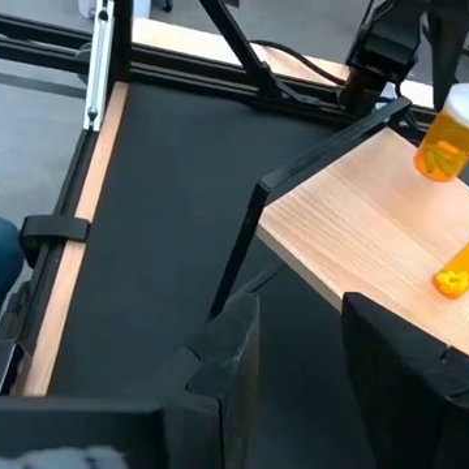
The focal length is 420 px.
Prompt: If the hand keeps moving straight where it points, how far until the fingertips are level with the orange medicine bottle located at (450, 133)?
a: 0.40 metres
b: 0.22 metres
c: 0.73 metres
Response: b

Prompt: Looking at the image, how far left or right of the fingertips is the orange medicine bottle located at (450, 133)?
a: left by 0.13 metres
b: right by 0.13 metres
Response: b

Prompt: vertical offset, wrist-cam image, gripper line to the orange medicine bottle located at (450, 133)
Roughly is fine.
Response: Up by 0.02 metres

